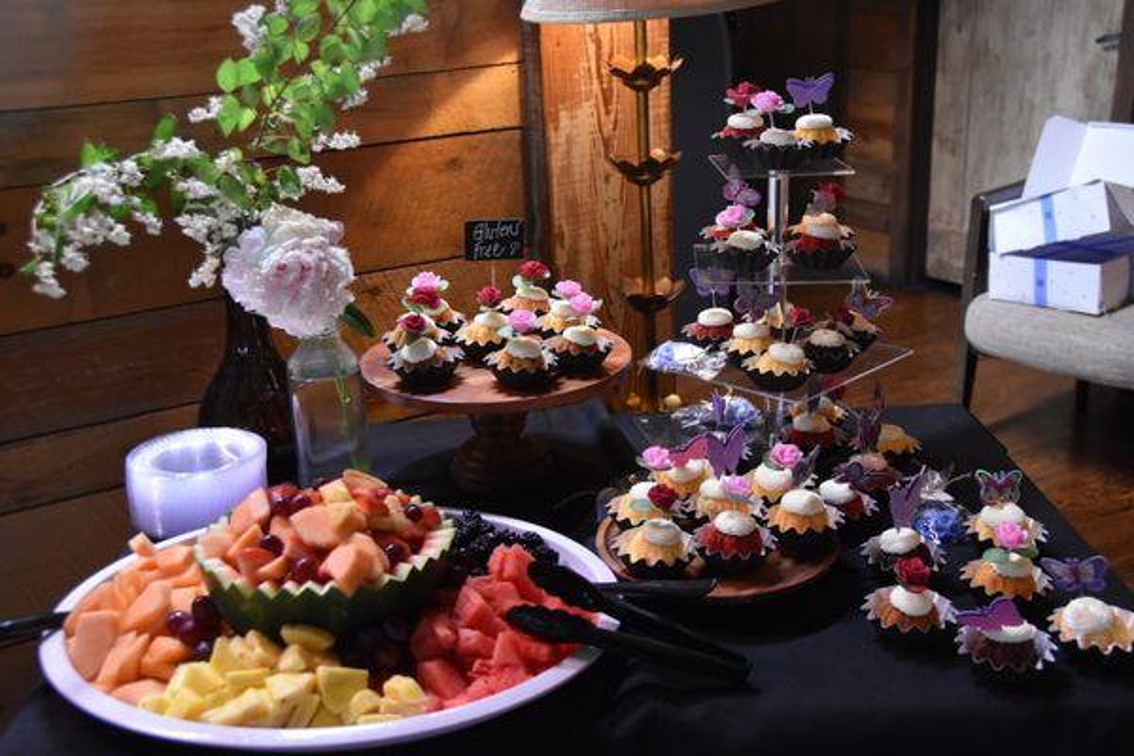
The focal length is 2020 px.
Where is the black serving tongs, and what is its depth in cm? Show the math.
Location: (630, 620)
Edge pixels: (528, 573), (747, 671)
Apparent size = sqrt((747 - 528)^2 + (671 - 573)^2) = 240 px
Real size ≈ 20.5 cm
Depth = focal length * real size / apparent size = 2020 * 20.5 / 240 = 172.5 cm
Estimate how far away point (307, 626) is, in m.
1.689
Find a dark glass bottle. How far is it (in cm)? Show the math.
Location: (252, 390)
Edge pixels: (225, 293), (274, 482)
Apparent size = sqrt((274 - 225)^2 + (482 - 293)^2) = 195 px
Real size ≈ 20.6 cm
Depth = focal length * real size / apparent size = 2020 * 20.6 / 195 = 213.4 cm
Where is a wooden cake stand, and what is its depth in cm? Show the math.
Location: (494, 412)
Edge pixels: (382, 397), (620, 377)
Apparent size = sqrt((620 - 382)^2 + (397 - 377)^2) = 239 px
Real size ≈ 25.0 cm
Depth = focal length * real size / apparent size = 2020 * 25.0 / 239 = 211.3 cm
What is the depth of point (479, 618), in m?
1.718
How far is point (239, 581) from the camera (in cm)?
168.5
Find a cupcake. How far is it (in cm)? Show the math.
Location: (1002, 639)
Edge pixels: (957, 622), (1053, 658)
Apparent size = sqrt((1053 - 957)^2 + (658 - 622)^2) = 103 px
Real size ≈ 8.7 cm
Depth = focal length * real size / apparent size = 2020 * 8.7 / 103 = 170.6 cm
